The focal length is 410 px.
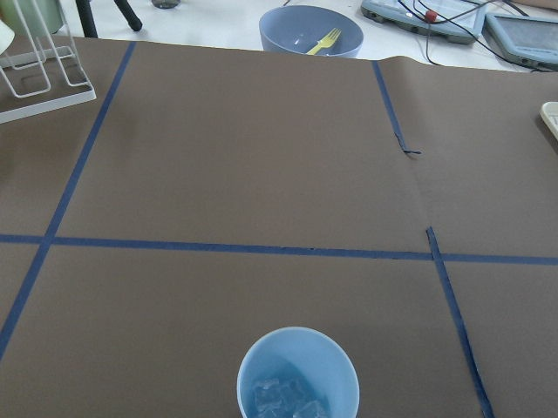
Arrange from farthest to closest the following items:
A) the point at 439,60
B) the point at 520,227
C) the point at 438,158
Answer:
the point at 439,60, the point at 438,158, the point at 520,227

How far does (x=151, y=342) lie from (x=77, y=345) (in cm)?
6.1

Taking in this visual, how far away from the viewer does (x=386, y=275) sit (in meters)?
0.413

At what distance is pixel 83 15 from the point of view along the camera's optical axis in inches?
28.12

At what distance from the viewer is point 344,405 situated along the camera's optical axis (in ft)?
0.883

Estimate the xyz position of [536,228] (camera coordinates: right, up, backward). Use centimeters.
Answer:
(30.2, -2.0, -47.5)

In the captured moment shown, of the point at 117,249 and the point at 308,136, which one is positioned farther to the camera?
the point at 308,136

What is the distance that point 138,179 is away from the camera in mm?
465

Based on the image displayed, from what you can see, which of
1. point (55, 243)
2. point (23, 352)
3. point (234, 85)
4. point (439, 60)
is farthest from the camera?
point (439, 60)

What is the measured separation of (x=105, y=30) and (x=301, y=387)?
84.9 cm

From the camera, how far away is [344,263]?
0.418 m

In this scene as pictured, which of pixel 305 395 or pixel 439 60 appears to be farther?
pixel 439 60

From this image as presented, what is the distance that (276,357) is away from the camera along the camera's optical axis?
293 millimetres

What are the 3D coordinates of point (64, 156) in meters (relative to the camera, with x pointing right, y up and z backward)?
(-0.254, 0.065, -0.477)

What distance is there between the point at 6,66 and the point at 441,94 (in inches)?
25.38

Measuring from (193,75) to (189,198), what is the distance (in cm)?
24.7

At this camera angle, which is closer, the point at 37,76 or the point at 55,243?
the point at 55,243

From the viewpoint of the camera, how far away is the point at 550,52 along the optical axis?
92.9 cm

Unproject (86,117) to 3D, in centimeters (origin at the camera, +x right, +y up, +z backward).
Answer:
(-25.0, 12.2, -52.5)

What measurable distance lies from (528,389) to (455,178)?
258 mm

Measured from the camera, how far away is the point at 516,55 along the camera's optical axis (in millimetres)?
910

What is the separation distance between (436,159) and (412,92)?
0.152 metres

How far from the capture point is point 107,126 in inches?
20.35
